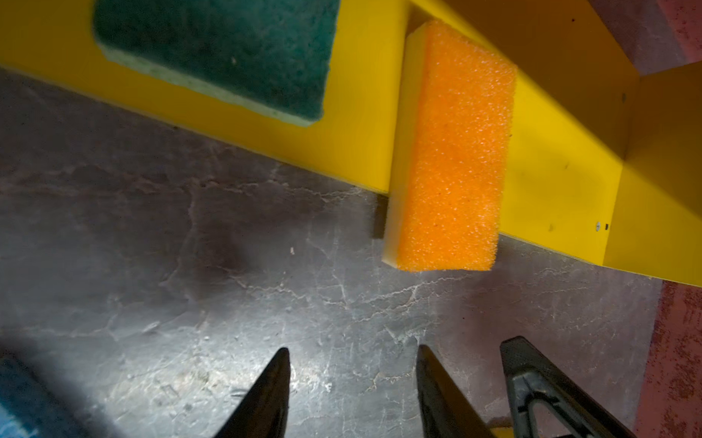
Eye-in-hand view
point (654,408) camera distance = 0.43 metres
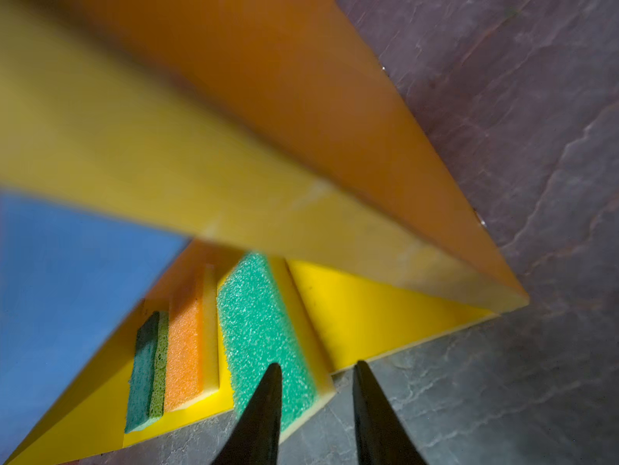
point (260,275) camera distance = 0.19 metres
